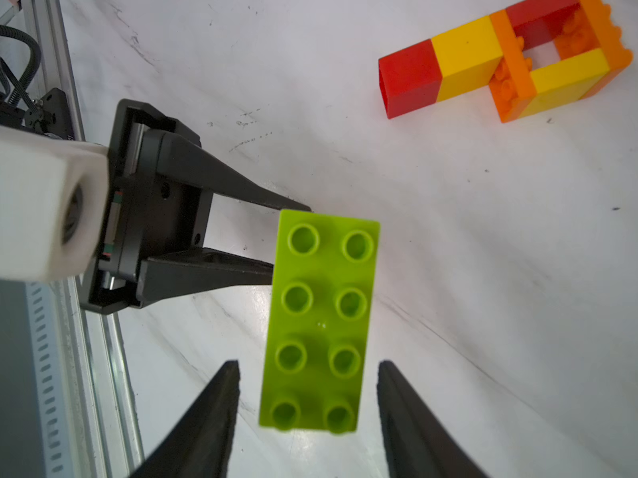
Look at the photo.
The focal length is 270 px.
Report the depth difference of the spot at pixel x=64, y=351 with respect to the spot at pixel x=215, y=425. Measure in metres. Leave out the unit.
0.224
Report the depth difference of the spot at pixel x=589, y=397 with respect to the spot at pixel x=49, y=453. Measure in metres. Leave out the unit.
-0.105
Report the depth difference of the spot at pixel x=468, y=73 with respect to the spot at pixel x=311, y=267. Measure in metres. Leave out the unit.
0.116
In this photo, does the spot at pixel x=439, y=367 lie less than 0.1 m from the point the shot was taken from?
Nope
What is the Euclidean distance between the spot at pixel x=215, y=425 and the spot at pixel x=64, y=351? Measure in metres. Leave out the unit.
0.352
